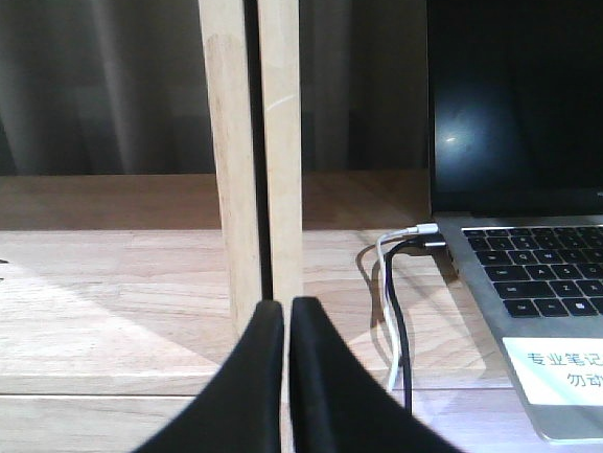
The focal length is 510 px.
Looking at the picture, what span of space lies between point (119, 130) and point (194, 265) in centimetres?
31.0

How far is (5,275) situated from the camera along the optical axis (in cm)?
42.0

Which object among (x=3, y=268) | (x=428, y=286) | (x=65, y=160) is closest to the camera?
(x=428, y=286)

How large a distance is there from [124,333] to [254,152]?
178mm

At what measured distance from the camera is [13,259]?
44.2cm

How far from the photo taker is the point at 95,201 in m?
0.539

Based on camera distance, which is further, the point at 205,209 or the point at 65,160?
the point at 65,160

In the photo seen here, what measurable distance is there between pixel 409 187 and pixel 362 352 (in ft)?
0.836

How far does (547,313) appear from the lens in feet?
1.157

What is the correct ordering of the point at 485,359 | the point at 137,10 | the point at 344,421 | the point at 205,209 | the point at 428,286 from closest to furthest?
1. the point at 344,421
2. the point at 485,359
3. the point at 428,286
4. the point at 205,209
5. the point at 137,10

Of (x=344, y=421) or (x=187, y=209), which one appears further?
(x=187, y=209)

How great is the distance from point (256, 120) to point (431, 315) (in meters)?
0.201

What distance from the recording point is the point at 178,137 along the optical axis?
0.670 meters

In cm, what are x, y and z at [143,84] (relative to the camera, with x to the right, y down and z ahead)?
(-19.5, -17.6, 63.2)

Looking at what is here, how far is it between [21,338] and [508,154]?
416mm

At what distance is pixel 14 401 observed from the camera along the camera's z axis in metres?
0.337

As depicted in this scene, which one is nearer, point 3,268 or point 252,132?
point 252,132

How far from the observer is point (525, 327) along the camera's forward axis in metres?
0.342

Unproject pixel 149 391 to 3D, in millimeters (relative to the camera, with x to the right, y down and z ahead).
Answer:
(-97, 105, 335)

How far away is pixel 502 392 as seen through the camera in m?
0.340

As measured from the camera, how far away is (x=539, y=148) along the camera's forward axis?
1.525ft

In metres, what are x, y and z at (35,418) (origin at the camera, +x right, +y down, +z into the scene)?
(-0.176, 0.127, 0.346)

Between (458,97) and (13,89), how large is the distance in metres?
0.513
